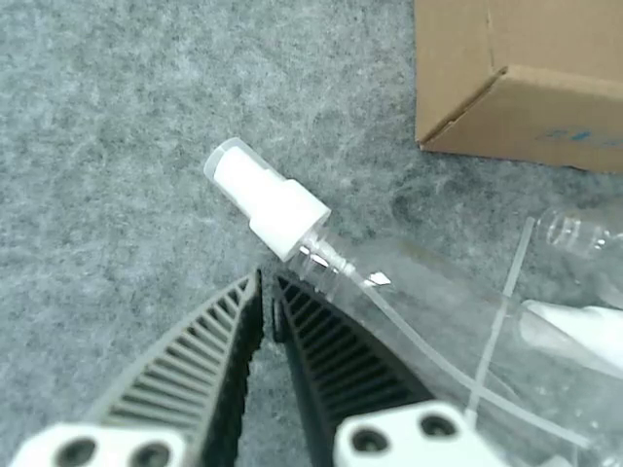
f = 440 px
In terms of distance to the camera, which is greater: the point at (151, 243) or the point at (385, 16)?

the point at (385, 16)

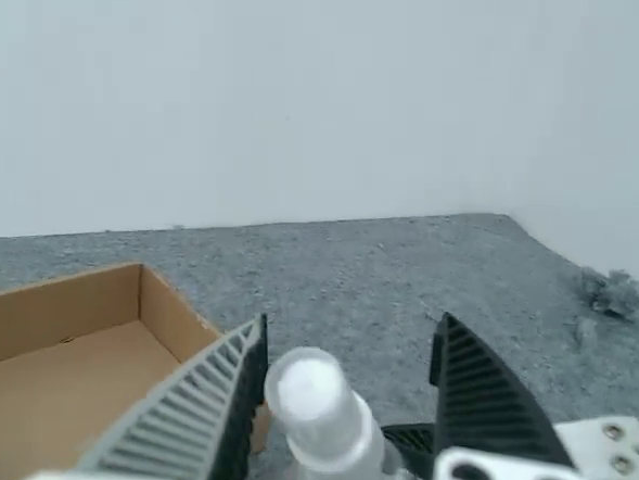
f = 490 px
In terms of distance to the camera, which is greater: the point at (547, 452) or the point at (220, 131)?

the point at (220, 131)

